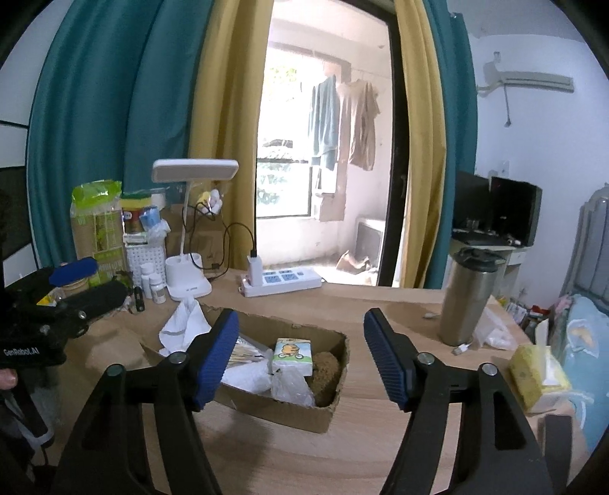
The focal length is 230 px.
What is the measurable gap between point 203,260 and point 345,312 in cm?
37.7

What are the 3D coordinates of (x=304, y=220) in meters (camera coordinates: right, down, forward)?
(0.036, -0.312, 2.522)

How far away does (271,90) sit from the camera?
155.9cm

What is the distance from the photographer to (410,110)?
0.824 m

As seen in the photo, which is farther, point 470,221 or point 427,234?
point 470,221

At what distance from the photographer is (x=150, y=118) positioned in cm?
53.3

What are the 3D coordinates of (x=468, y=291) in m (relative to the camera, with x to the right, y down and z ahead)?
(0.266, 0.067, 0.299)

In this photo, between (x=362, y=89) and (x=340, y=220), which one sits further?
(x=340, y=220)

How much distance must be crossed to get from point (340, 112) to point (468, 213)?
1190 millimetres

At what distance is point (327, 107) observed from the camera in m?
1.446

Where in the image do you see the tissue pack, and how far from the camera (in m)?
(291, 356), 0.253 m

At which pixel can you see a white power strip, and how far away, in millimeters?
(282, 282), 529 millimeters

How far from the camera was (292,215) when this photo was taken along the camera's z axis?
2.540 meters

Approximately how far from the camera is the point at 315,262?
2710 millimetres

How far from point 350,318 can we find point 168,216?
1.595 feet

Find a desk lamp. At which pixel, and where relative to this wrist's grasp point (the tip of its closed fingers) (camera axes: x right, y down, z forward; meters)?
(187, 282), offset (-0.267, 0.041, 0.371)

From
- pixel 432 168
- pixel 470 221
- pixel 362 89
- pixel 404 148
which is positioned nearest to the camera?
pixel 432 168

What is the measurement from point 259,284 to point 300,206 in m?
2.114

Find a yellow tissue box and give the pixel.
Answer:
(537, 373)

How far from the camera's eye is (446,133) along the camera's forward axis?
864 millimetres

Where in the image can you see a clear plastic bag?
[291, 385]

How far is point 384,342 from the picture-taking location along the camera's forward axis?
3.55 inches

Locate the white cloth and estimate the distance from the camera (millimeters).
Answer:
(185, 328), 271 millimeters
